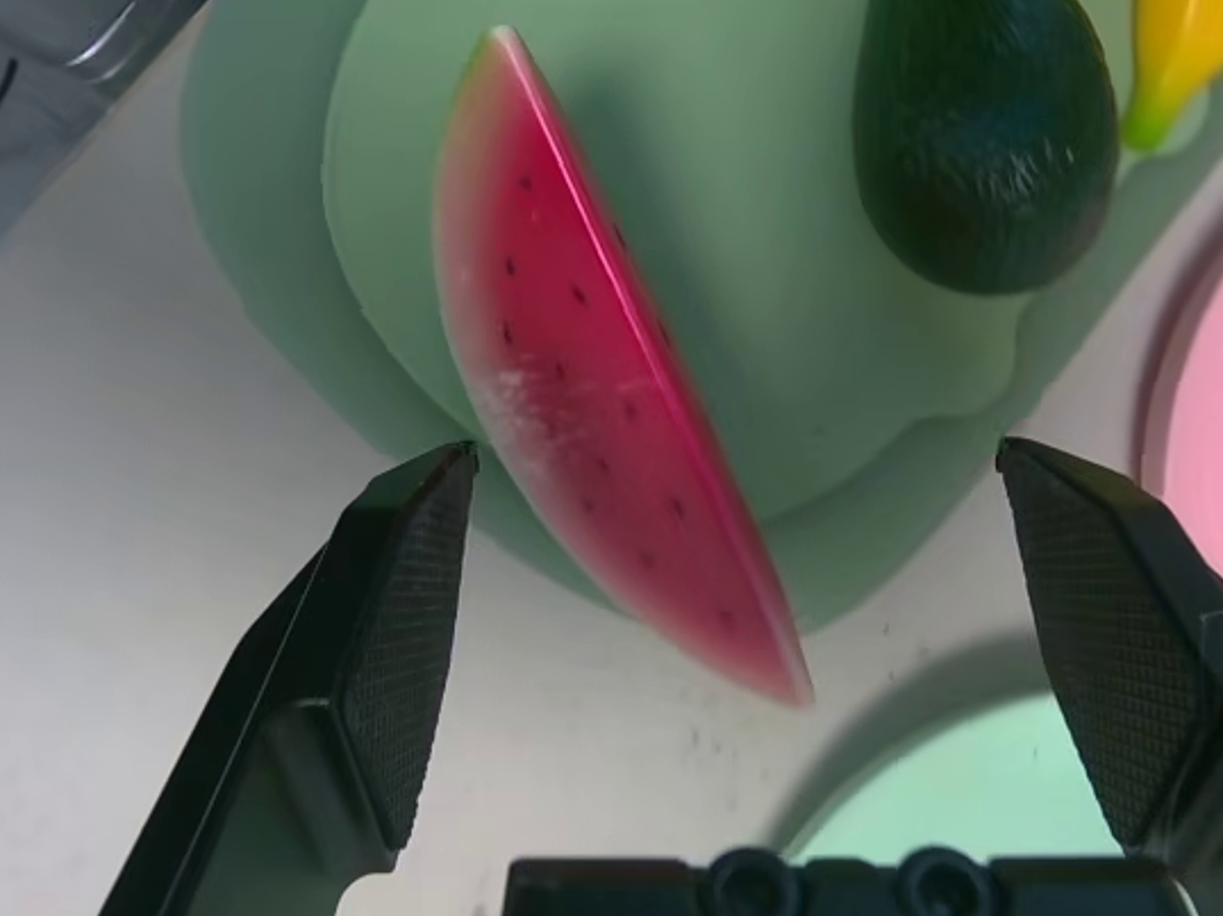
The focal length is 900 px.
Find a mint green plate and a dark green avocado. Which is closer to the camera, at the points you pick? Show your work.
Mint green plate: pixel (846, 510), depth ≈ 23.0 cm
Dark green avocado: pixel (983, 87), depth ≈ 18.4 cm
Compare the depths: 18.4 < 23.0
Closer to the camera: dark green avocado
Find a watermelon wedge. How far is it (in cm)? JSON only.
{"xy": [589, 407], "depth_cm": 15.8}
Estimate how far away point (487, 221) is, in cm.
15.3
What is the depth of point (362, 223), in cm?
19.9
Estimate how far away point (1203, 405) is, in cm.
24.5
